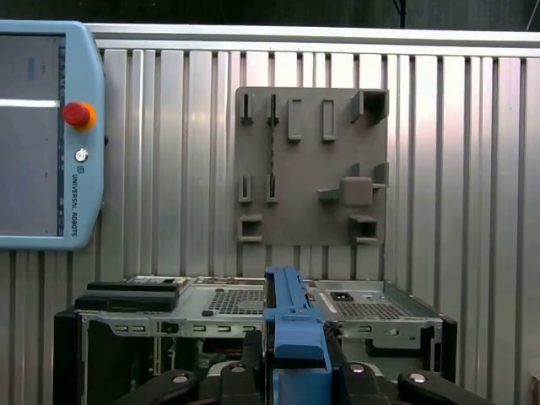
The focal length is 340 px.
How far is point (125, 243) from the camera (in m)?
0.460
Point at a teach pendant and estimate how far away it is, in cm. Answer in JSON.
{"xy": [41, 135], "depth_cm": 42.6}
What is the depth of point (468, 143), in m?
0.468
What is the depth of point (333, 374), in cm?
11.8
